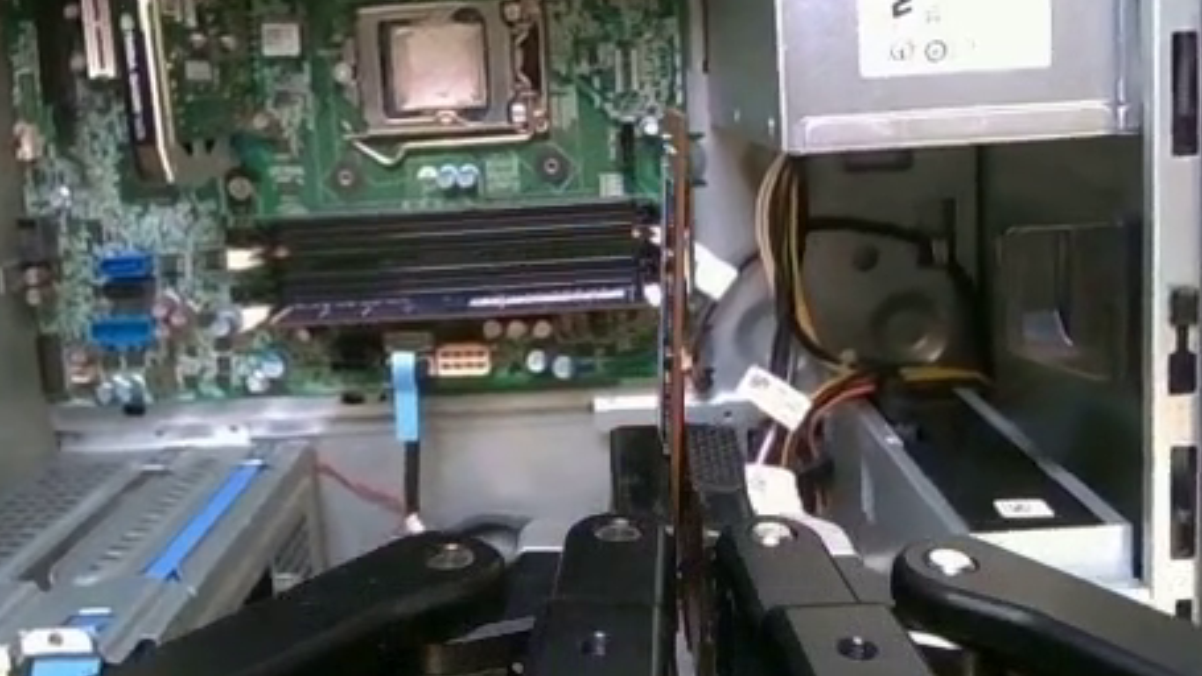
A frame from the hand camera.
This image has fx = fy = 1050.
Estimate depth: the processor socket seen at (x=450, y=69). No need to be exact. 37cm.
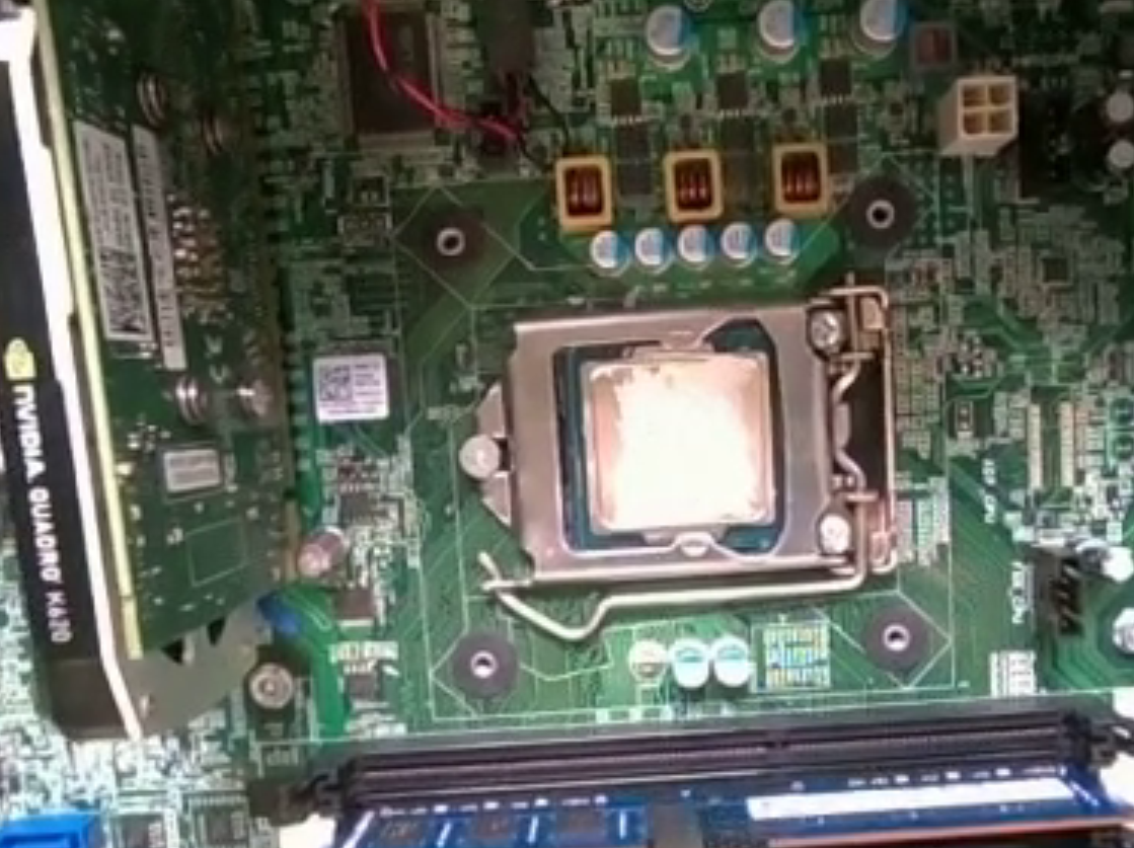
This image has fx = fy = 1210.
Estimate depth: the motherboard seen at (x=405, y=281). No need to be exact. 21cm.
